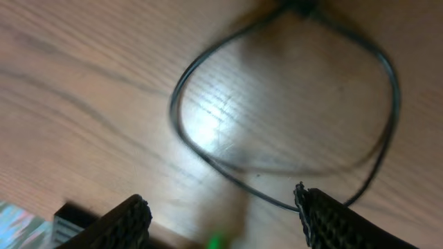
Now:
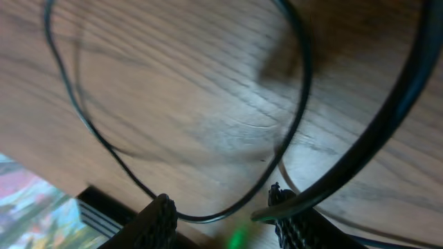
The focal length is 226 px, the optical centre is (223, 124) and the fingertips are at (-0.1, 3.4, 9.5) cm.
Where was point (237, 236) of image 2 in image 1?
[215, 241]
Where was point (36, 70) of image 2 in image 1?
[36, 87]
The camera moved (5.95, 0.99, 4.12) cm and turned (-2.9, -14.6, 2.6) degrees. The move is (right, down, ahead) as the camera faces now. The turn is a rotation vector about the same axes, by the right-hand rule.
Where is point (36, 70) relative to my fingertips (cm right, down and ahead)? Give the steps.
In image 1: (36, 87)
Lens distortion: small
Corrected for the turn = (36, 87) rotated by (2.9, 14.6, -2.6) degrees = (115, 88)
Parallax in x = 115 − 36 = 79 px
Pixels from centre = 115 − 223 = -108 px
Depth = (focal length × move right − pixels from centre × move ahead) / parallax = (226 × 5.95 − (-108) × 4.12) / 79 = (1344.7 − (-444.96)) / 79 = 1789.66 / 79 = 22.7 cm
Right of the camera ≈ -19.1 cm
Down from the camera ≈ -5.5 cm
From the fingertips = (right, down, depth) − fingertips = (-19.1, -5.5, 22.7) − (-0.1, 3.4, 9.5) = (-19.0, -8.9, 13.2) cm
If I closed now, would that point be between the fingertips? no
